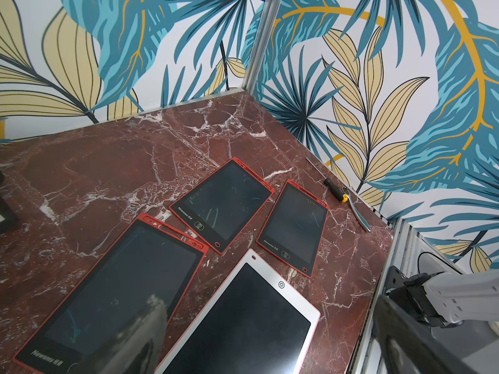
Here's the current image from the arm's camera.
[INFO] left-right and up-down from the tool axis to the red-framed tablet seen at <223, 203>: left 0.11 metres / down 0.16 metres
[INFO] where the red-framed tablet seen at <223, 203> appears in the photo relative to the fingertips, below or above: above
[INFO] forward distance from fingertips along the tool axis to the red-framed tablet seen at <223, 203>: 0.35 metres
